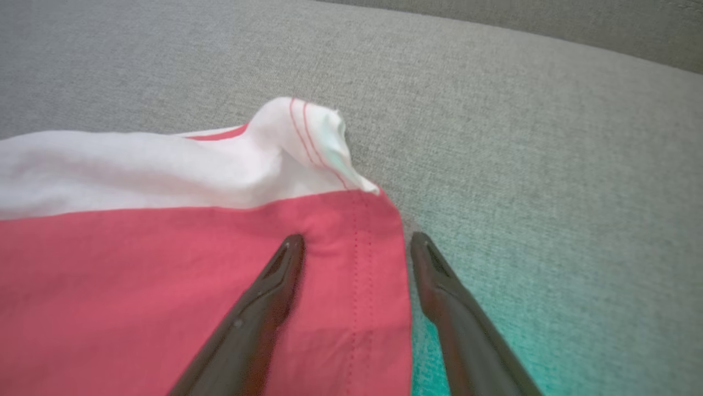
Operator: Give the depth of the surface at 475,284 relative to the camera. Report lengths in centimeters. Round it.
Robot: 9 cm.
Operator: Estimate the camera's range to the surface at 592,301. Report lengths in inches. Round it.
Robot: 3 in.
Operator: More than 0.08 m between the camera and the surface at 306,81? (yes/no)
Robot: Yes.
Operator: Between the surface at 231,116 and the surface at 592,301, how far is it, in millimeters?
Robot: 152 mm.
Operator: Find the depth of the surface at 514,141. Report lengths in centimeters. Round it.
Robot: 10 cm.
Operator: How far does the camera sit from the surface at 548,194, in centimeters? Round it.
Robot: 9 cm.
